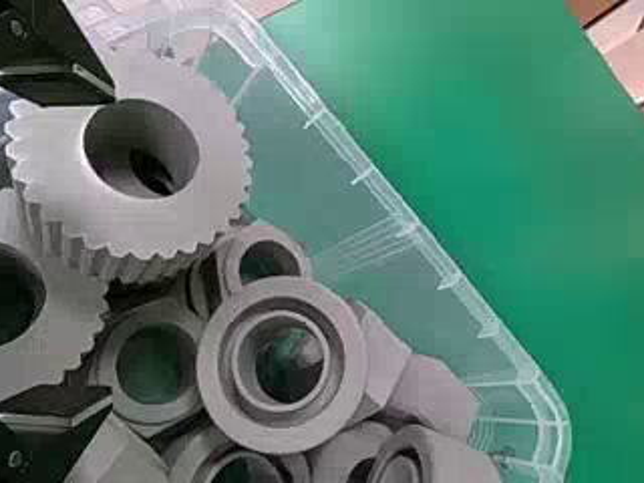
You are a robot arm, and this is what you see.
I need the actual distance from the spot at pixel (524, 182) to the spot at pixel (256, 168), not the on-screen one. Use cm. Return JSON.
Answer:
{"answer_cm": 45.6}
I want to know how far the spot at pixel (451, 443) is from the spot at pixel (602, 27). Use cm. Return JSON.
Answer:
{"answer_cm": 269.1}
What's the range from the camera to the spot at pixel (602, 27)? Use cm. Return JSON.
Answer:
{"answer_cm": 223.9}
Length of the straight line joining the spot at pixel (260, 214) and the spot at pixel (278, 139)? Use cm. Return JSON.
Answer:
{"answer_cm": 7.9}
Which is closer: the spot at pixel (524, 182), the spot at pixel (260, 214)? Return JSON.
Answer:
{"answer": "spot at pixel (260, 214)"}
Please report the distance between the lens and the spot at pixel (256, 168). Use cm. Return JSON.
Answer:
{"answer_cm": 33.2}
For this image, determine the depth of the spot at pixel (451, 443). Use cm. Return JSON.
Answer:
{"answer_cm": 27.0}
